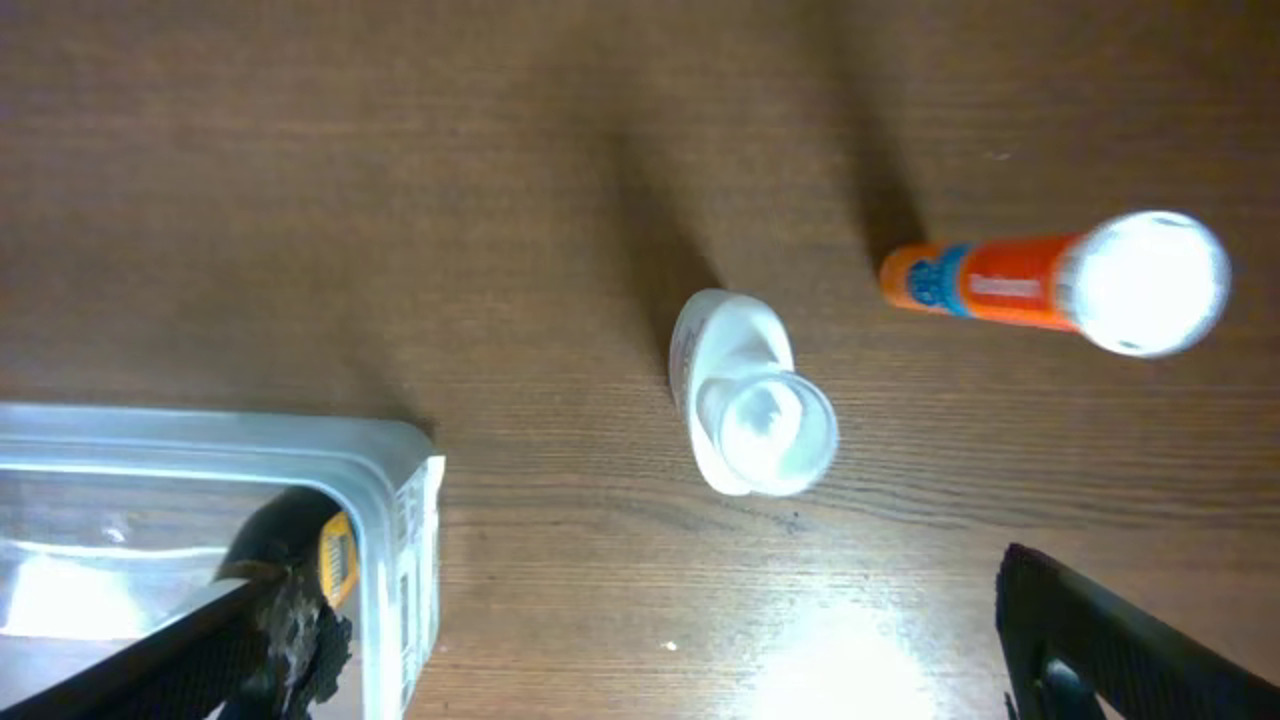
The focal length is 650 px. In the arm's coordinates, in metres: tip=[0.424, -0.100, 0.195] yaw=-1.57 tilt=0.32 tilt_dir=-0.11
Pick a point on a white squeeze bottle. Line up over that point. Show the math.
White squeeze bottle: pixel (757, 413)
Where the gripper would land: (621, 386)
Offset right in the image ~ 0.031 m
Offset up in the image ~ 0.015 m (measured parallel to the ground, though from here the point appears below the landing spot)
Image right, in the arm's axes = (cos(yaw), sin(yaw)) = (cos(-1.57), sin(-1.57)) = (0.001, -1.000)
Image up, in the arm's axes = (-sin(yaw), cos(yaw)) = (1.000, 0.001)
Move = offset right * image right + offset up * image up = 0.031 * (0.001, -1.000) + 0.015 * (1.000, 0.001) = (0.015, -0.031) m
Goal = tip + move = (0.424, -0.100) + (0.015, -0.031) = (0.439, -0.131) m
Distance to move = sqrt(0.015**2 + (-0.031)**2) = 0.034 m
Lined up before the move (within 0.02 m)? 0.034 >= 0.02, so no
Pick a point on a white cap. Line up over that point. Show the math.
White cap: pixel (1149, 279)
Where the gripper would land: (621, 386)
Offset right in the image ~ 0.125 m
Offset up in the image ~ 0.047 m
Image right, in the arm's axes = (cos(yaw), sin(yaw)) = (cos(-1.57), sin(-1.57)) = (0.001, -1.000)
Image up, in the arm's axes = (-sin(yaw), cos(yaw)) = (1.000, 0.001)
Move = offset right * image right + offset up * image up = 0.125 * (0.001, -1.000) + 0.047 * (1.000, 0.001) = (0.047, -0.125) m
Goal = tip + move = (0.424, -0.100) + (0.047, -0.125) = (0.471, -0.225) m
Distance to move = sqrt(0.047**2 + (-0.125)**2) = 0.134 m
Lined up before the move (within 0.02 m)? 0.134 >= 0.02, so no
